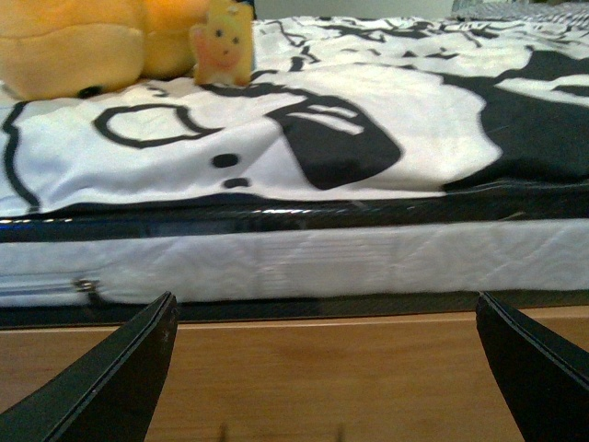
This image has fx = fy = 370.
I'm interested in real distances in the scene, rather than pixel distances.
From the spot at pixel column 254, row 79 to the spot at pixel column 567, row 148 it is 25cm.
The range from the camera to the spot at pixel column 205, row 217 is 22cm.
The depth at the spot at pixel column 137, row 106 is 27cm.
